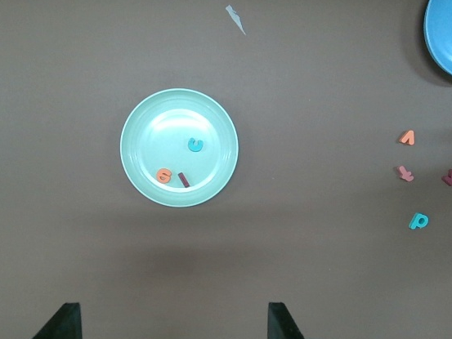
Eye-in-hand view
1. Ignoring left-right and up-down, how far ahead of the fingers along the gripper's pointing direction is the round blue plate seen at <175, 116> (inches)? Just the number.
15.4
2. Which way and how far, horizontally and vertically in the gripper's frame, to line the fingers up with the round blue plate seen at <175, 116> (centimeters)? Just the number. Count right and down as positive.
[-2.5, -15.4]
